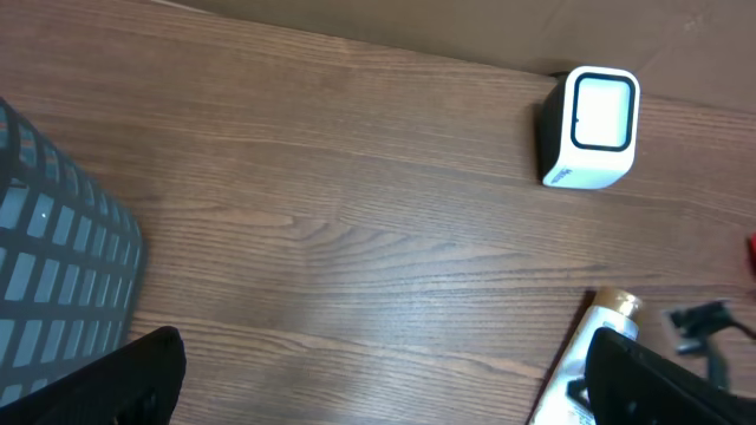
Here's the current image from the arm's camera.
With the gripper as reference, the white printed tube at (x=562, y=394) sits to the right.
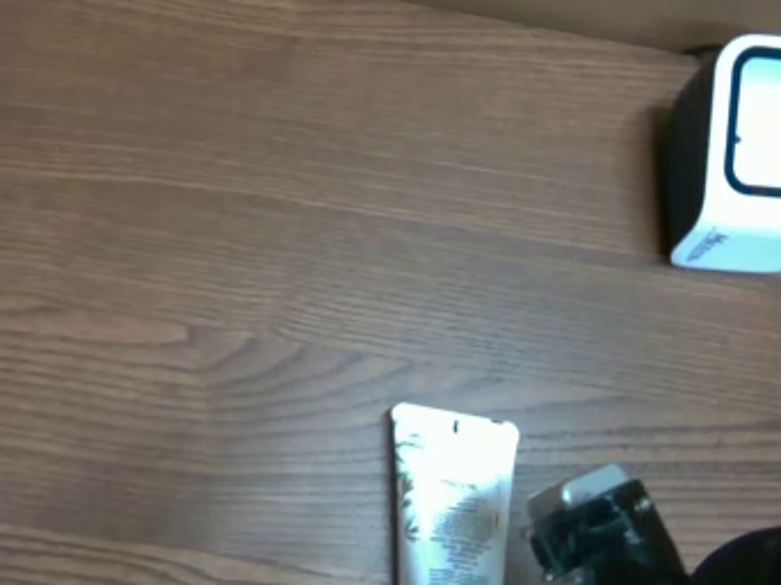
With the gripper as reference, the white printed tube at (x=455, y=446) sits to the right.
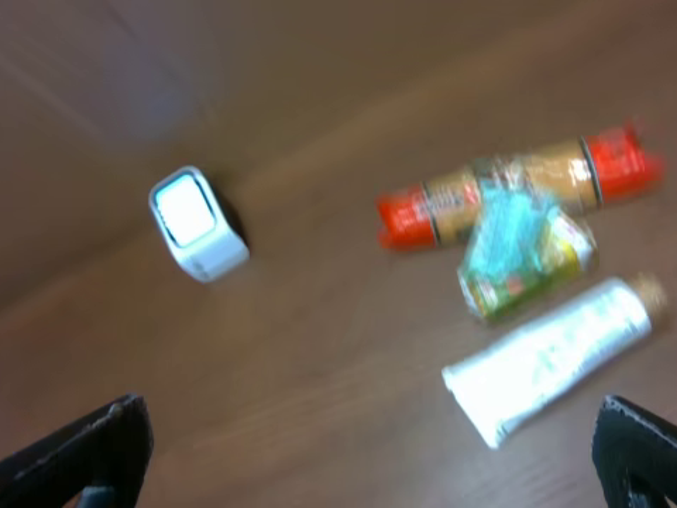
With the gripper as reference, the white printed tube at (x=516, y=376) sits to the right.
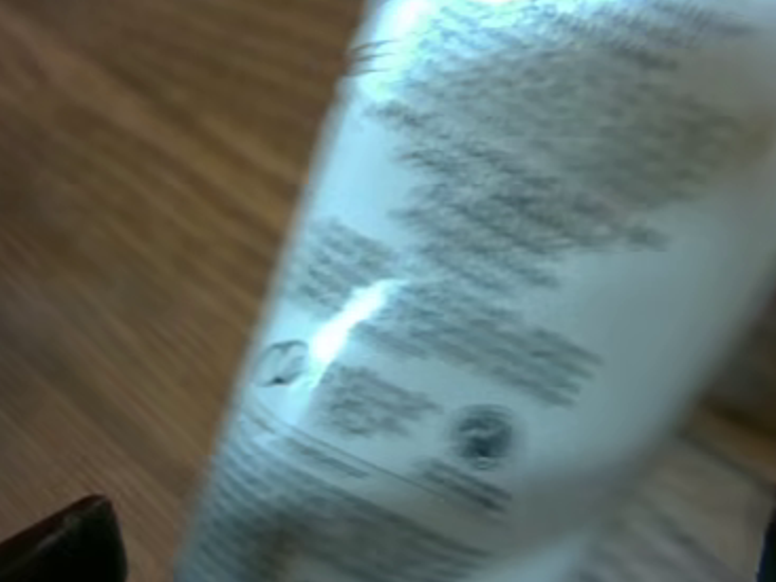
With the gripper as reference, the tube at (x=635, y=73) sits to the right.
